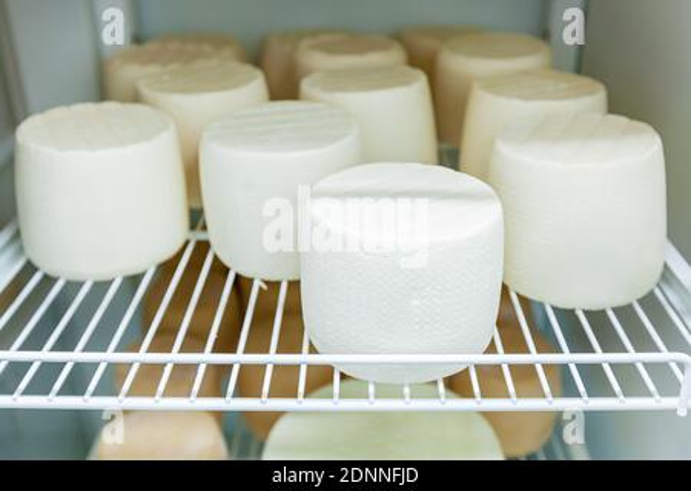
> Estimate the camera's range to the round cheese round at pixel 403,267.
about 56.2 cm
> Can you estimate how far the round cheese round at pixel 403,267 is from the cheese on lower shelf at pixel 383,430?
about 20.6 cm
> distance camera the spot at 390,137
about 71.0 cm
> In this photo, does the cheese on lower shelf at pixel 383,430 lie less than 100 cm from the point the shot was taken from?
yep
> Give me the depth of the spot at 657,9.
about 68.4 cm
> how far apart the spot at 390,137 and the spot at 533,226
about 12.8 cm
